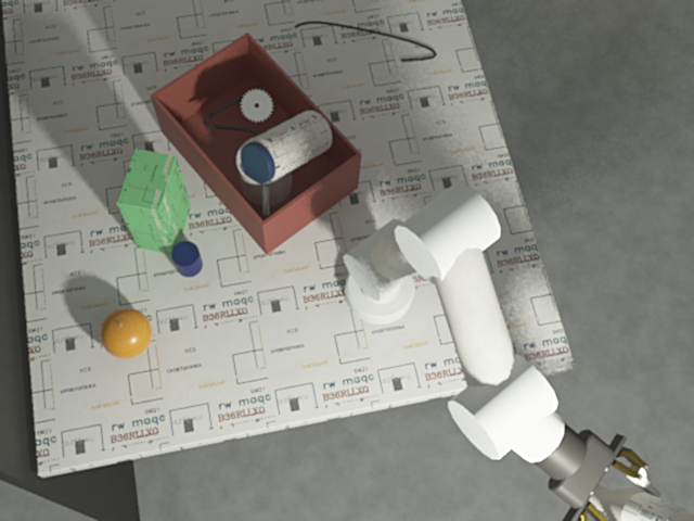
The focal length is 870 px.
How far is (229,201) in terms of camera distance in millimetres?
1430

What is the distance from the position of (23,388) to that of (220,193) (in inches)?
17.25

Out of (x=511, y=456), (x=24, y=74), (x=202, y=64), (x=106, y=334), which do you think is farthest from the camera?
(x=511, y=456)

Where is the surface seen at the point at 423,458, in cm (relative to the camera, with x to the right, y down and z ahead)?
(19.8, 51.2, 225.2)

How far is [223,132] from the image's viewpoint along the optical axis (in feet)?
5.033

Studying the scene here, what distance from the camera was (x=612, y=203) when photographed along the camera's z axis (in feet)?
8.354

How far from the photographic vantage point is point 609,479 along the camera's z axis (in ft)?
7.379

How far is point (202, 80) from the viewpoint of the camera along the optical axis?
1.484 metres

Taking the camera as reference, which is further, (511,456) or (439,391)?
(511,456)

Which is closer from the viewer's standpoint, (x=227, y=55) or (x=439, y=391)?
(x=439, y=391)

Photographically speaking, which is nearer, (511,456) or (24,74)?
(24,74)

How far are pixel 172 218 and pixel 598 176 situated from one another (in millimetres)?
1586

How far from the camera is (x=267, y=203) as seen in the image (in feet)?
4.631

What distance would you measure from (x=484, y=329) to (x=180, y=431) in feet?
1.857

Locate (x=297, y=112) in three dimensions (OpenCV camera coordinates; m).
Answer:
(-0.085, -0.255, 1.503)

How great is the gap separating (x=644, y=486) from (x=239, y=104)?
925 millimetres

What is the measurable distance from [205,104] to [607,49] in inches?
65.22

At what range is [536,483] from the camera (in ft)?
7.344

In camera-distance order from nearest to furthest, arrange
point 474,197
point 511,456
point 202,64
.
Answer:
point 474,197 < point 202,64 < point 511,456

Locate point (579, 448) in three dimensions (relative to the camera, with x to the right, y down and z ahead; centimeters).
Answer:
(27.4, 22.2, 102.6)

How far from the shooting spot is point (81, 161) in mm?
1507

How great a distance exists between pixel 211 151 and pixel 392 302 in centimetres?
42.0

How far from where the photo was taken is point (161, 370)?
137.4cm
